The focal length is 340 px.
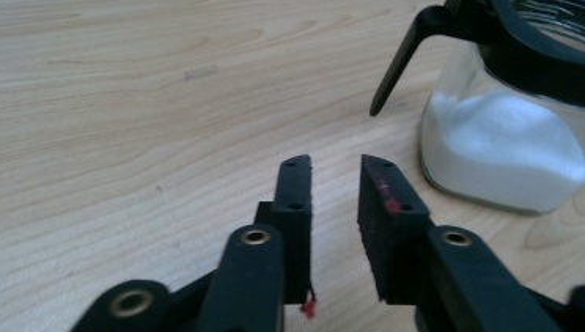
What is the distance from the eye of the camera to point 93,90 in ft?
0.647

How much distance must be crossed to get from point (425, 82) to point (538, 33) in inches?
4.83

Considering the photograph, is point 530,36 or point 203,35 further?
point 203,35

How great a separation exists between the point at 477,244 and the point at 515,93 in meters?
0.088

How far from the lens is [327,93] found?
0.219 meters

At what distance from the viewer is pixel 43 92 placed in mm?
192

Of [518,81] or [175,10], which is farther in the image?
[175,10]

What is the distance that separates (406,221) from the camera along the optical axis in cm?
7.3

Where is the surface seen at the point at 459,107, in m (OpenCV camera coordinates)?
(0.075, -0.026, 0.149)

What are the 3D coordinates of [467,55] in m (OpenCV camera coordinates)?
(0.075, -0.047, 0.143)

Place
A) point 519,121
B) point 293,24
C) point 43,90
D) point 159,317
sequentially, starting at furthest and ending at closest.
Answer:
point 293,24 > point 43,90 > point 519,121 > point 159,317

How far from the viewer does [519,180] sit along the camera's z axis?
15.1 cm

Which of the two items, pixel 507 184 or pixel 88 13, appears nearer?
pixel 507 184

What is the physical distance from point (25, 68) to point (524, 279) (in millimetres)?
286

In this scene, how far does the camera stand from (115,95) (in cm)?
19.6

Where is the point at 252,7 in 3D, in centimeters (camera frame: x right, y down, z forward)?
(-3.4, -13.4, 28.8)

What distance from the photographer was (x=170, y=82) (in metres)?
0.209

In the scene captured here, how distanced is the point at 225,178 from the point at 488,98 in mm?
121

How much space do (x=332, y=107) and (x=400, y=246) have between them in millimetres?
146

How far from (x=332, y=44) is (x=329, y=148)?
11.2cm

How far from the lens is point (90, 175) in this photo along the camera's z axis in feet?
0.520

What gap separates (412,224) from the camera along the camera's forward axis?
0.241 ft

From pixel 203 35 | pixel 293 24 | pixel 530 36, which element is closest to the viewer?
pixel 530 36
